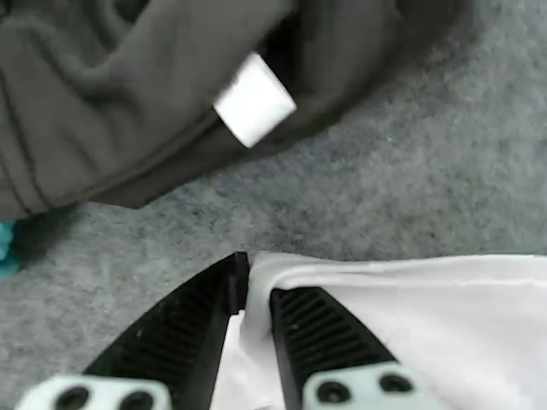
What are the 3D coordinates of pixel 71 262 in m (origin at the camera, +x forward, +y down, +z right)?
(0.148, 0.023, -0.073)

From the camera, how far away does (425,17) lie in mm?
139

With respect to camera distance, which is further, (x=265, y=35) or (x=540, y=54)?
(x=540, y=54)

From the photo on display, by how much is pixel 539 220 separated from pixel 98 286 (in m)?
0.18

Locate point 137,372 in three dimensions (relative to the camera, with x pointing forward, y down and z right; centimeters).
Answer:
(7.9, 3.5, -2.6)

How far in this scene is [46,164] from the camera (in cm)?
9.6

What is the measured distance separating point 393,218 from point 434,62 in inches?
2.32

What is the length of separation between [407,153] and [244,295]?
0.08 m

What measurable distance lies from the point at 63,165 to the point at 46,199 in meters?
0.01

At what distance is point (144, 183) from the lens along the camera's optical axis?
104 mm

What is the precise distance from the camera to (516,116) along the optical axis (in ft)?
0.49

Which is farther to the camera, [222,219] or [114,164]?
[222,219]

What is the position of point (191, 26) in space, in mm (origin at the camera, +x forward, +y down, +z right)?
(80, -36, -15)

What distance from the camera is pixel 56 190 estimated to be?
9.8 cm

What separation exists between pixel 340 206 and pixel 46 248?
112 millimetres

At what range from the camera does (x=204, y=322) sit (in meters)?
0.10

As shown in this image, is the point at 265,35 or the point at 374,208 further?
the point at 374,208

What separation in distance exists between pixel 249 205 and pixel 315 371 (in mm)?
77

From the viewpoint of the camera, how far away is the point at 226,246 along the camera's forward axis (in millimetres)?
151

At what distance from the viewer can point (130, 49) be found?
0.276 feet

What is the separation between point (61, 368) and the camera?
0.510 ft
